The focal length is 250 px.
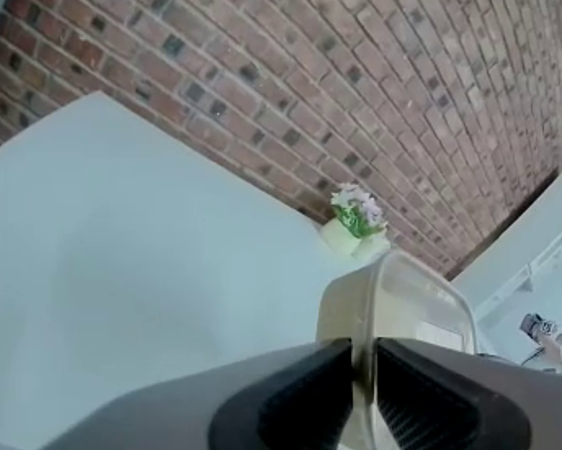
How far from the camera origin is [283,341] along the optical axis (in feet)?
1.182

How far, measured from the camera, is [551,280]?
125.6 centimetres

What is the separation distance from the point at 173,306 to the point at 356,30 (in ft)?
2.121

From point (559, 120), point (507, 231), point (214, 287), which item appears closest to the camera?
point (214, 287)

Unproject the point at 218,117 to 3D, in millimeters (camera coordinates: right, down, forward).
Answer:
(-157, -249, 577)

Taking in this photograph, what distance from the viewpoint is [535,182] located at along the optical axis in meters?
0.895

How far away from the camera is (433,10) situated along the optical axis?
425 mm

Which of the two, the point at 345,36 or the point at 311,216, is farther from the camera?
the point at 311,216

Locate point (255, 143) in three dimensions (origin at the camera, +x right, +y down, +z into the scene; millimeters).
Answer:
(-70, -205, 630)

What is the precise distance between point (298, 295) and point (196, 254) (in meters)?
0.197

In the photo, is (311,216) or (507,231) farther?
(507,231)

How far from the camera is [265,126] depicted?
23.90 inches

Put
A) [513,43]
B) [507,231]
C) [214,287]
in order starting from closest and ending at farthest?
1. [214,287]
2. [513,43]
3. [507,231]

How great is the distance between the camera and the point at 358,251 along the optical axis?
2.418ft

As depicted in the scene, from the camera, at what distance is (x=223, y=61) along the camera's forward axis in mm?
502

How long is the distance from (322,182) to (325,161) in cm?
7.0

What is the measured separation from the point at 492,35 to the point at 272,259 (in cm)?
91.0

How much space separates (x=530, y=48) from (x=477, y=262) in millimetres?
1134

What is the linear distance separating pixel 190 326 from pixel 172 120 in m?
0.470

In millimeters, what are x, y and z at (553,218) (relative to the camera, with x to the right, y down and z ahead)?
(1430, -26, 794)

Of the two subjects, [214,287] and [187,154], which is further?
[187,154]

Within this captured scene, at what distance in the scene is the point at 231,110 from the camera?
571 mm

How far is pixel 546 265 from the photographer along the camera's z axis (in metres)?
0.974
